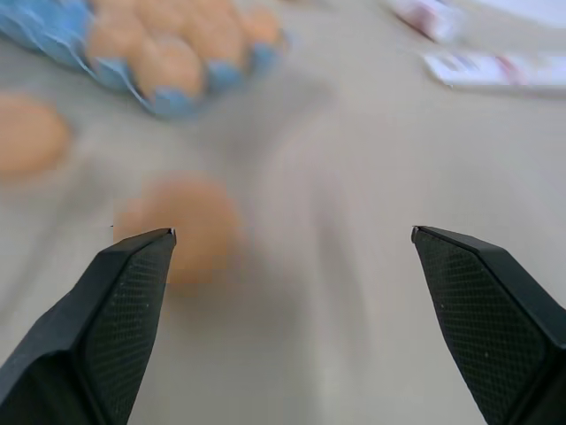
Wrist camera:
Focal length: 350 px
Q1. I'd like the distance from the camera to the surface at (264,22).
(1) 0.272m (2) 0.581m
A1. 1

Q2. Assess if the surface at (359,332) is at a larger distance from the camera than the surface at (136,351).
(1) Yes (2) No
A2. 1

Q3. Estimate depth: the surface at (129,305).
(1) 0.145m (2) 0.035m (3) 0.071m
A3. 3

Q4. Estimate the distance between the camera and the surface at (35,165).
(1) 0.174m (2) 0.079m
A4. 1

